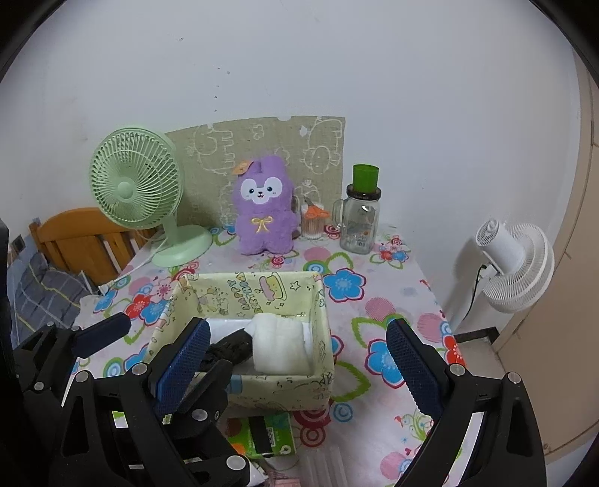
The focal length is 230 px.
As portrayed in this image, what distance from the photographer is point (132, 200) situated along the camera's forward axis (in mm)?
335

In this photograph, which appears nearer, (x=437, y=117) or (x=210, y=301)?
(x=210, y=301)

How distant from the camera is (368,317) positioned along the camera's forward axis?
352mm

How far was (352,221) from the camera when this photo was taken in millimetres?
458

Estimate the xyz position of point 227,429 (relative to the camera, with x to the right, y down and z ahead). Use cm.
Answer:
(-8.5, 20.8, 21.1)

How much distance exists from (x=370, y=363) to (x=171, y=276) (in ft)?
1.391

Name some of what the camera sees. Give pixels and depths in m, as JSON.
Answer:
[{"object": "green packet", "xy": [267, 435], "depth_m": 0.190}, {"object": "purple plush toy", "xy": [263, 206], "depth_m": 0.467}, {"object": "pale yellow cartoon-print box", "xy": [277, 389], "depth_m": 0.181}, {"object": "folded white cloth", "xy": [278, 347], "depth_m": 0.267}]

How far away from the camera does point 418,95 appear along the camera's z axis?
0.396m

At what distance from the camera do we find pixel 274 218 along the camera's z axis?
1.553ft

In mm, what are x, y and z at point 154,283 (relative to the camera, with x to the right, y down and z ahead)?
(-311, 58, 429)

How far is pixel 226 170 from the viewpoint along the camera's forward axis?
533mm

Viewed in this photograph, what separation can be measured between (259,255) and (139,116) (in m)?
0.512

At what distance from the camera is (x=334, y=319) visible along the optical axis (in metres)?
0.354

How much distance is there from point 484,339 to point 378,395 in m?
1.313

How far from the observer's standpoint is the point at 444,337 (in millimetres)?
304

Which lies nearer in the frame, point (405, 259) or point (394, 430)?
point (394, 430)

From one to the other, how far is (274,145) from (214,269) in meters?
0.316

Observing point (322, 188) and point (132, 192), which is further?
point (322, 188)
